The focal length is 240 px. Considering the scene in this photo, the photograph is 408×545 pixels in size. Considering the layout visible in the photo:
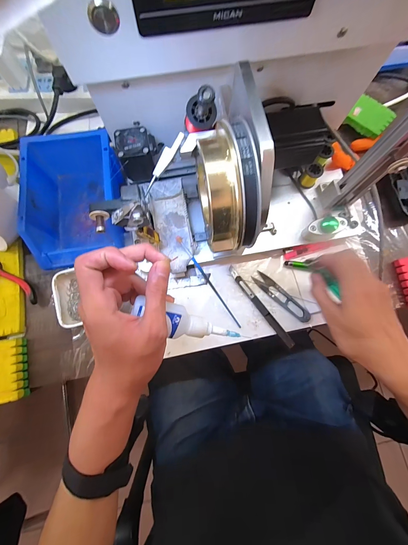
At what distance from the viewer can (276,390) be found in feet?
1.443

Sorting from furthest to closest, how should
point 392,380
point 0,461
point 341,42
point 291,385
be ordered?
1. point 0,461
2. point 291,385
3. point 392,380
4. point 341,42

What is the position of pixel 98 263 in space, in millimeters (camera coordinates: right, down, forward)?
(-81, -7, 183)

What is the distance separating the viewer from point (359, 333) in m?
0.259

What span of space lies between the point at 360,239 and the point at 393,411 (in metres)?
0.249

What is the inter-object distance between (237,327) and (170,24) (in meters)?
0.332

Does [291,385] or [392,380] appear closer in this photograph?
[392,380]

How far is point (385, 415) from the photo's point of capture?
284 mm

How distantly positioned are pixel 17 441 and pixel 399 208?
5.097 feet

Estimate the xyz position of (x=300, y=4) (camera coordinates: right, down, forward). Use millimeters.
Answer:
(74, -205, 184)

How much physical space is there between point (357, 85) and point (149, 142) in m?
0.280

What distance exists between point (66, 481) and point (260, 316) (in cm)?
28.3

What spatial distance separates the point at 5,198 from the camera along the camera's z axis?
1.012ft

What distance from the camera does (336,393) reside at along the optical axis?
420 mm

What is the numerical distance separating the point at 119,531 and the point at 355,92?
2.287 feet

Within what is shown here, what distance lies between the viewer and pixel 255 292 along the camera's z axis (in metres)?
0.373

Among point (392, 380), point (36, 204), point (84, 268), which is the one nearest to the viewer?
point (84, 268)

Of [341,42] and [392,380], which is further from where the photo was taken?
[392,380]

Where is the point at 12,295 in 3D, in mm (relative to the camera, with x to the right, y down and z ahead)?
(-284, 33, 355)

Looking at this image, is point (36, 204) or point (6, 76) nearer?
point (36, 204)

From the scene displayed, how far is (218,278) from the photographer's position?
37.6cm

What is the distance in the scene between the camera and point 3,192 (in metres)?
0.304

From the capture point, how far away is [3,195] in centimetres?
30.4
